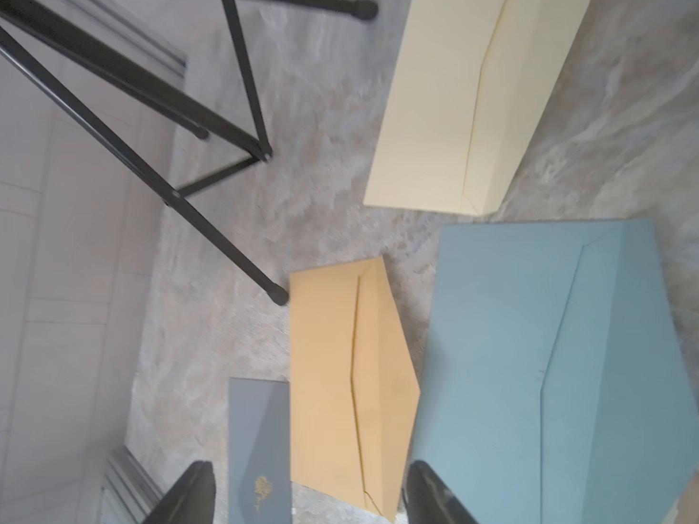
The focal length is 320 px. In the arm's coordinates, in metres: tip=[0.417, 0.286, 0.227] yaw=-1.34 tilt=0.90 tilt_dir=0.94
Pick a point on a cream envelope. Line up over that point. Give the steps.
Cream envelope: at (487, 40)
Going straight down, the gripper lands at: (475, 398)
Offset right in the image ≈ 0.034 m
Offset up in the image ≈ 0.269 m
Image right, in the arm's axes = (cos(yaw), sin(yaw)) = (cos(-1.34), sin(-1.34)) = (0.229, -0.973)
Image up, in the arm's axes = (-sin(yaw), cos(yaw)) = (0.973, 0.229)
Move = offset right × image right + offset up × image up = 0.034 × (0.229, -0.973) + 0.269 × (0.973, 0.229) = (0.270, 0.029) m
Target = tip + move = (0.417, 0.286) + (0.270, 0.029) = (0.687, 0.315) m
Distance to move = √(0.270² + 0.029²) = 0.272 m
Lined up already (within 0.02 m)? 0.272 ≥ 0.02, so no
